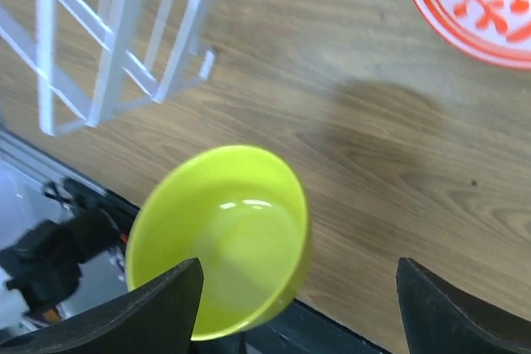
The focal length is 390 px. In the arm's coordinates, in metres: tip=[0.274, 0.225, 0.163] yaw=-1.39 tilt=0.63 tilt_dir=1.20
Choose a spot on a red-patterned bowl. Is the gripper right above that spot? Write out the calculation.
Red-patterned bowl: pixel (527, 22)
Spot straight below the gripper: (422, 141)
Offset right in the picture ~ 0.050 m
Offset up in the picture ~ 0.078 m
Picture right, in the arm's axes = (cos(yaw), sin(yaw)) = (cos(-1.39), sin(-1.39)) = (0.180, -0.984)
Picture up, in the arm's axes = (-sin(yaw), cos(yaw)) = (0.984, 0.180)
Move = offset right * picture right + offset up * picture up = 0.050 * (0.180, -0.984) + 0.078 * (0.984, 0.180) = (0.086, -0.035) m
Goal = tip + move = (0.274, 0.225) + (0.086, -0.035) = (0.360, 0.190) m
Length of the move = sqrt(0.086**2 + (-0.035)**2) = 0.093 m
Lined up (within 0.02 m)? 0.093 >= 0.02, so no
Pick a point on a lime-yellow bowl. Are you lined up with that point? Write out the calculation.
Lime-yellow bowl: pixel (228, 208)
Spot straight below the gripper: (422, 141)
Offset right in the picture ~ -0.097 m
Offset up in the picture ~ -0.035 m
Picture right, in the arm's axes = (cos(yaw), sin(yaw)) = (cos(-1.39), sin(-1.39)) = (0.180, -0.984)
Picture up, in the arm's axes = (-sin(yaw), cos(yaw)) = (0.984, 0.180)
Move = offset right * picture right + offset up * picture up = -0.097 * (0.180, -0.984) + (-0.035) * (0.984, 0.180) = (-0.052, 0.089) m
Goal = tip + move = (0.274, 0.225) + (-0.052, 0.089) = (0.222, 0.314) m
Length of the move = sqrt((-0.052)**2 + 0.089**2) = 0.103 m
Lined up (within 0.02 m)? 0.103 >= 0.02, so no
